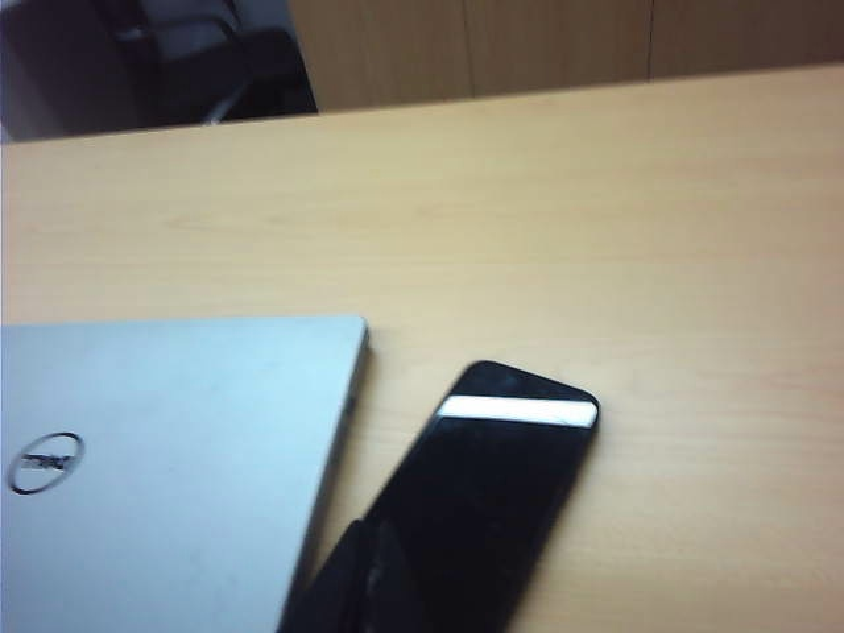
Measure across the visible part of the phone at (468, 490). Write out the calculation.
Actual size ≈ 7.9 cm
Endpoints: (404, 459), (548, 530)
Size in pixels = √((548 - 404)² + (530 - 459)²) = 161 px
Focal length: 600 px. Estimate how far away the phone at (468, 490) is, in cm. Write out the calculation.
Depth = focal length × actual size / size in pixels = 600 × 7.9 / 161 = 29.4 cm
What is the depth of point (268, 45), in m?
2.077
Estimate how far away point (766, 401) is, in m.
0.315
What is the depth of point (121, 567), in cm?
27.7
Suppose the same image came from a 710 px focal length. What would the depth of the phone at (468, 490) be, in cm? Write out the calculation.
Depth = focal length × actual size / size in pixels = 710 × 7.9 / 161 = 34.8 cm
